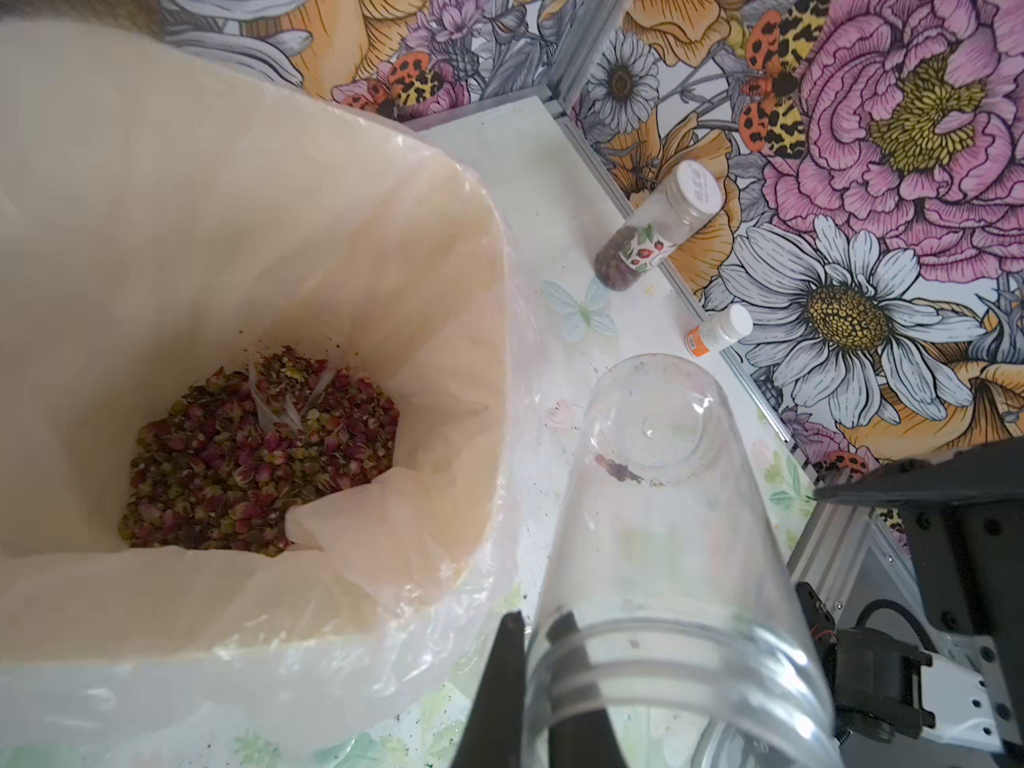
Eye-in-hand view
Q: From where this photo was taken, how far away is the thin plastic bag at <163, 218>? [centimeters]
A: 23.0 cm
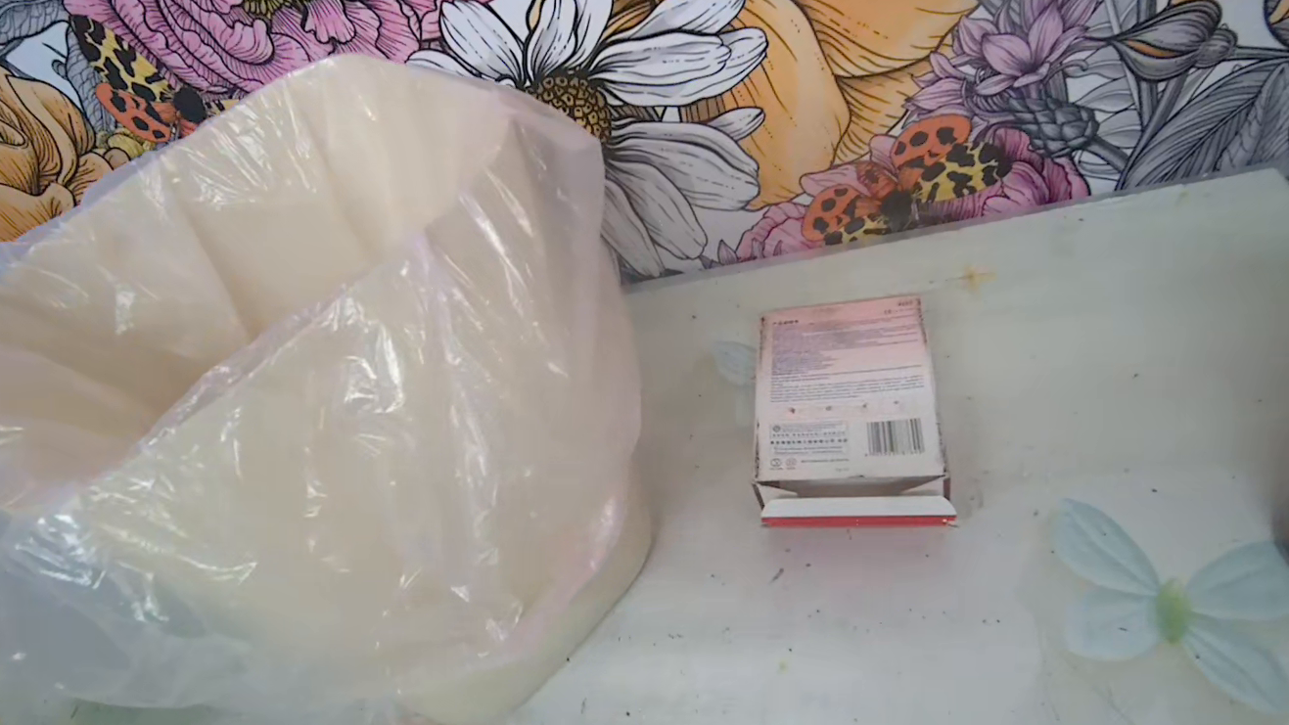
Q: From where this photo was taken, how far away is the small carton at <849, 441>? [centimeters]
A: 37.1 cm
